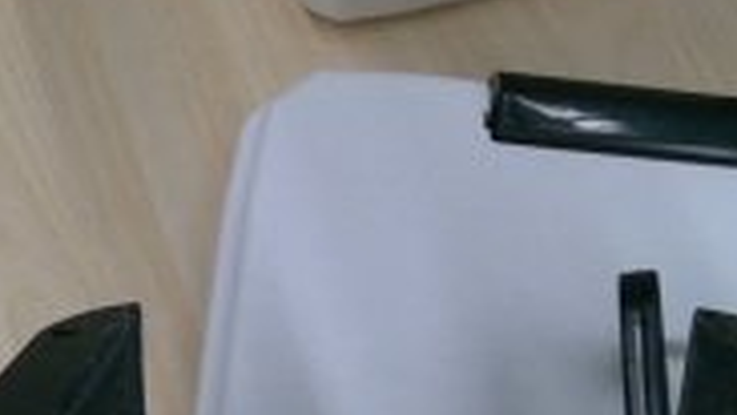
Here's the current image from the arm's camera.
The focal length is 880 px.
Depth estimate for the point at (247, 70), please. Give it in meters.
0.231 m
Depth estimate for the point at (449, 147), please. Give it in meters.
0.195 m
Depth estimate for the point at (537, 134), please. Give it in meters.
0.198 m
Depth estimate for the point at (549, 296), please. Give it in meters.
0.181 m
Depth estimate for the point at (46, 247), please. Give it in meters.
0.201 m
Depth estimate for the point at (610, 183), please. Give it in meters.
0.196 m
